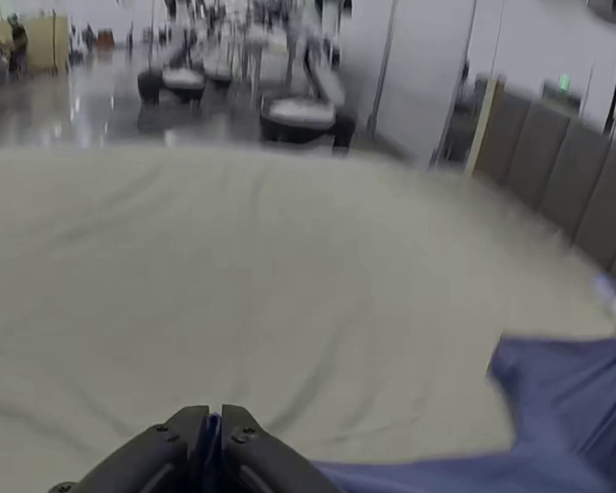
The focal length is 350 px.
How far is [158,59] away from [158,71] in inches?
5.43

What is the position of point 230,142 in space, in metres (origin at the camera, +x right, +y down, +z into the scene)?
(-0.578, -0.814, 2.616)

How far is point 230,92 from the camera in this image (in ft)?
15.248

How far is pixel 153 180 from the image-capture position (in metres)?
0.613

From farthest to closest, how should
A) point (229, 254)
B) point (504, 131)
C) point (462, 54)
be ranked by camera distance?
point (462, 54) > point (504, 131) > point (229, 254)

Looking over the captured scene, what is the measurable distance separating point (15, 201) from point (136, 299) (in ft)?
1.128

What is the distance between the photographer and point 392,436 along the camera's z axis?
0.288m

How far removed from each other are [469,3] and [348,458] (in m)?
3.064

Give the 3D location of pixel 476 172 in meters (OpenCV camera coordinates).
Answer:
(0.657, -0.277, 1.266)

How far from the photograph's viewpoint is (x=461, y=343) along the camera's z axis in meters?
0.426

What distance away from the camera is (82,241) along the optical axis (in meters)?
0.402

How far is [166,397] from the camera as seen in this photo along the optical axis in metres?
0.259

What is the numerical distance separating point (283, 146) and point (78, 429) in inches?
98.96

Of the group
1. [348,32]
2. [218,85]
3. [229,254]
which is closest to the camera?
[229,254]

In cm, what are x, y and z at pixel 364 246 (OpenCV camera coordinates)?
(9.3, 0.0, 57.6)

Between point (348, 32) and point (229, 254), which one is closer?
point (229, 254)

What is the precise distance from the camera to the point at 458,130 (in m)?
2.764

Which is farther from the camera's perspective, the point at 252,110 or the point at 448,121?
the point at 252,110

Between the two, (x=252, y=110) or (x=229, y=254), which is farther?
(x=252, y=110)

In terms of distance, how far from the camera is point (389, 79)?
3.250 metres

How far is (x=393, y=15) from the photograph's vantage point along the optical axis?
118.12 inches

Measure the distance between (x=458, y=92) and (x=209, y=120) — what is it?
222.1cm

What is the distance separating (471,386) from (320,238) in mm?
313
